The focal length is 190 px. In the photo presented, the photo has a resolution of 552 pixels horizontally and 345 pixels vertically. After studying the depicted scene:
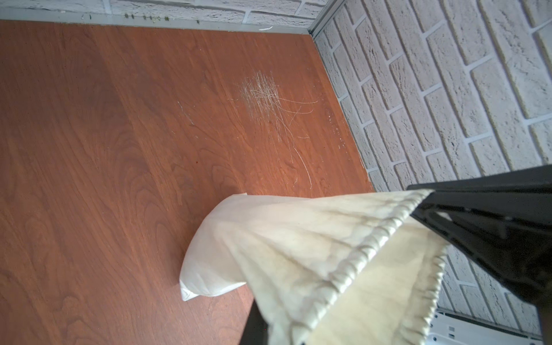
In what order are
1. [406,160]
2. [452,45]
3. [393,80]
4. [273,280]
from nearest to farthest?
[273,280], [452,45], [393,80], [406,160]

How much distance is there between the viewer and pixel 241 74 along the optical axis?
1.591 feet

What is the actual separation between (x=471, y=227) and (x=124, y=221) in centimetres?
41.9

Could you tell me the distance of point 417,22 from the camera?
481 millimetres

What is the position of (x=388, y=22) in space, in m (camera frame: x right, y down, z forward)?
(0.319, -0.398, 0.529)

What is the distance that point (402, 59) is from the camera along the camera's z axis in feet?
1.73

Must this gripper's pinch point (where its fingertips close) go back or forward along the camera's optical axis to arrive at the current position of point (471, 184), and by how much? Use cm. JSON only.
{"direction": "forward", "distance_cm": 2.5}

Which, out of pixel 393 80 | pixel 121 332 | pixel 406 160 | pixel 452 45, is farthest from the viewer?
pixel 406 160

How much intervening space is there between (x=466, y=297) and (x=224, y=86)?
89.8 cm

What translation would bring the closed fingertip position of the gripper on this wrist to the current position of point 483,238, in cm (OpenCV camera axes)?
(14.1, -1.3, 3.4)

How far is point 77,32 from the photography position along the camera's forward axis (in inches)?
13.18

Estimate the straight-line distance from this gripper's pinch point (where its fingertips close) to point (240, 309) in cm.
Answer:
34.3

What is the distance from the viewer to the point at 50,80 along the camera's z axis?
305 millimetres

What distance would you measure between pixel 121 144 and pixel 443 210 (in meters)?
0.43

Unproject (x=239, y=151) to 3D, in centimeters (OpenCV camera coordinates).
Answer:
(-7.3, -5.5, 44.1)

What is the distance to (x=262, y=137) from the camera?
0.48 meters

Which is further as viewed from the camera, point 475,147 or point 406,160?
point 406,160

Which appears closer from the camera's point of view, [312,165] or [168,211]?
[168,211]

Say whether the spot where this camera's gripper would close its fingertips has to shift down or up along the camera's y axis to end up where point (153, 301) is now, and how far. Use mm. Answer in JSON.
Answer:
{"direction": "down", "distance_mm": 136}

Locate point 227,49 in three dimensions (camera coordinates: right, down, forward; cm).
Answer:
(-10.9, -29.9, 48.0)

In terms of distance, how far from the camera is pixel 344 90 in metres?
0.69

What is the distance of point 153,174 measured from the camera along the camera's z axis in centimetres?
34.9

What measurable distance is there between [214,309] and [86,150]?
1.088 ft

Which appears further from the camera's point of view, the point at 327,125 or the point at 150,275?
the point at 327,125

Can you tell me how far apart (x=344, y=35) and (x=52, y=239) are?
0.83 metres

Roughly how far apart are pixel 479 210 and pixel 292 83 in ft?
1.76

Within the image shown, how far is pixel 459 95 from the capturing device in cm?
46.2
